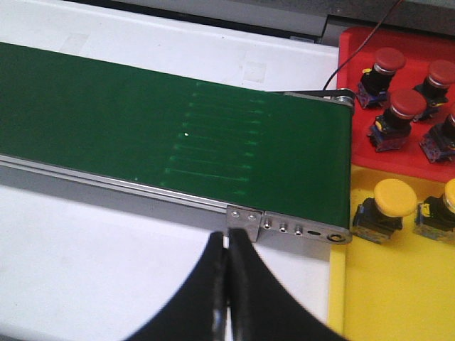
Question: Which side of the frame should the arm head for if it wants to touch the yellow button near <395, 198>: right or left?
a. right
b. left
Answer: a. right

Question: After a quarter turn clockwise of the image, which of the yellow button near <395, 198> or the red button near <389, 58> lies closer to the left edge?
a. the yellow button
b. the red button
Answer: a. the yellow button

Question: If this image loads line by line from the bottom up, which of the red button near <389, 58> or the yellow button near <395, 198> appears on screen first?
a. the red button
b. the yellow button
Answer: b. the yellow button

